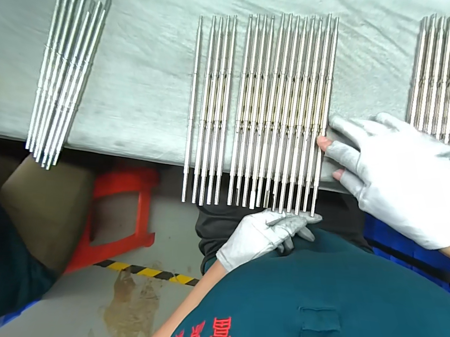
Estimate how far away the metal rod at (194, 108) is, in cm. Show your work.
Edges: (202, 16), (183, 202)
Real size ~ 25.8 cm
Size in pixels = sqrt((202 - 183)**2 + (202 - 16)**2) = 187 px
Focal length ~ 220 px
Depth = focal length * real size / size in pixels = 220 * 25.8 / 187 = 30.4 cm
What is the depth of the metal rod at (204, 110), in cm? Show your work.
Edges: (213, 17), (200, 204)
Real size ~ 25.8 cm
Size in pixels = sqrt((213 - 200)**2 + (204 - 17)**2) = 187 px
Depth = focal length * real size / size in pixels = 220 * 25.8 / 187 = 30.4 cm
